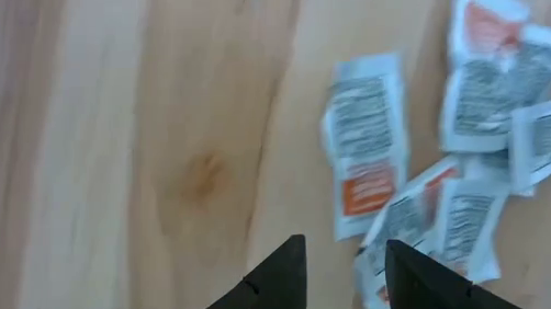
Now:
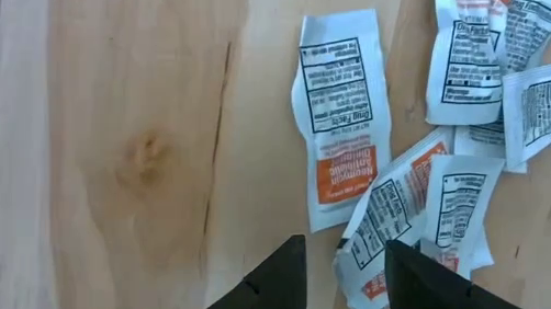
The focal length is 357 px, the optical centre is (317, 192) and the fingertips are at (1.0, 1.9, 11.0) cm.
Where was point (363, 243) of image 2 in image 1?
[379, 252]
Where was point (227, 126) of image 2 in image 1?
[269, 149]
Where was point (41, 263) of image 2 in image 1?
[118, 258]
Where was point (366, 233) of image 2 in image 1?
[381, 244]
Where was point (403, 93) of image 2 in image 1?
[418, 125]
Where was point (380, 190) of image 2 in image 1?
[396, 206]
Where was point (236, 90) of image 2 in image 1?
[277, 120]
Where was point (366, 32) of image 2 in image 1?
[388, 73]
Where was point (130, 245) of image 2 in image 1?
[186, 247]
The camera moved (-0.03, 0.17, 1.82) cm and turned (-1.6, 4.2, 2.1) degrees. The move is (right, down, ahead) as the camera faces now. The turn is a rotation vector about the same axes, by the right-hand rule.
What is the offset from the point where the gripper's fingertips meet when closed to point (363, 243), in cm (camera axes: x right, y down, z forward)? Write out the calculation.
Same point in image 1: (379, 252)
Lens distortion: small
With the camera's turn undone = (379, 252) rotated by (1.6, -4.2, -2.1) degrees = (354, 239)
Disparity in x = 354 - 363 = -9 px, too small to triangulate
Estimated depth: about 12.1 cm
Right of the camera = (x - centre x) * depth / focal length = (363 - 317) * 12.1 / 357 = 1.6 cm
Down from the camera = (y - centre y) * depth / focal length = (243 - 192) * 12.1 / 357 = 1.7 cm
Offset = (right, down, depth) - fingertips = (1.6, 1.7, 12.1) - (1.0, 1.9, 11.0) = (0.6, -0.2, 1.1) cm
Between the fingers? maybe
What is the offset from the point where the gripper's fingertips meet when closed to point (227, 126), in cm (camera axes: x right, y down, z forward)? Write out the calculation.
Same point in image 1: (269, 149)
Lens distortion: small
With the camera's turn undone = (269, 149) rotated by (1.6, -4.2, -2.1) degrees = (240, 141)
Disparity in y = 141 - 126 = 15 px
Pixels from centre = 141 - 192 = -51 px
Depth = (focal length * move down - pixels from centre * move ahead) / disparity = (357 * 0.17 - (-51) * 1.82) / 15 = (60.69 - (-92.82)) / 15 = 153.51 / 15 = 10.2 cm
Right of the camera = (x - centre x) * depth / focal length = (227 - 317) * 10.2 / 357 = -2.6 cm
Down from the camera = (y - centre y) * depth / focal length = (126 - 192) * 10.2 / 357 = -1.9 cm
Offset = (right, down, depth) - fingertips = (-2.6, -1.9, 10.2) - (1.0, 1.9, 11.0) = (-3.6, -3.8, -0.8) cm
Between the fingers? no
